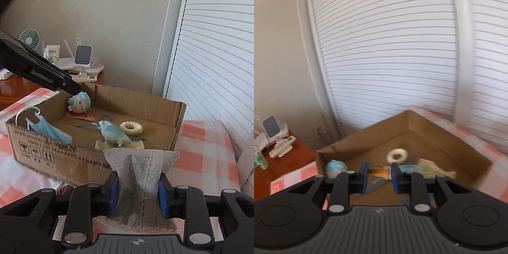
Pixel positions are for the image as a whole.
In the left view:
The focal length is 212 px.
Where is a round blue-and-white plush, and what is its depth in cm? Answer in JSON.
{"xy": [79, 103], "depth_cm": 44.5}
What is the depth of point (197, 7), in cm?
73.4
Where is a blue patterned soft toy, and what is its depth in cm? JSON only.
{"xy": [113, 135], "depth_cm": 35.9}
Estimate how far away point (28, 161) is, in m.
0.308
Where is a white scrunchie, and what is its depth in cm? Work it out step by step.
Pixel: (132, 127)
Endpoints: (120, 125), (143, 131)
Size in the image = sqrt((143 - 120)**2 + (131 - 125)**2) = 24 px
Physical size ~ 4.7 cm
Depth = focal length * physical size / size in the image = 212 * 4.7 / 24 = 41.5 cm
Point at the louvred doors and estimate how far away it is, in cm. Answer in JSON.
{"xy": [244, 47], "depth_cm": 46.1}
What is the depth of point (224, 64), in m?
0.567
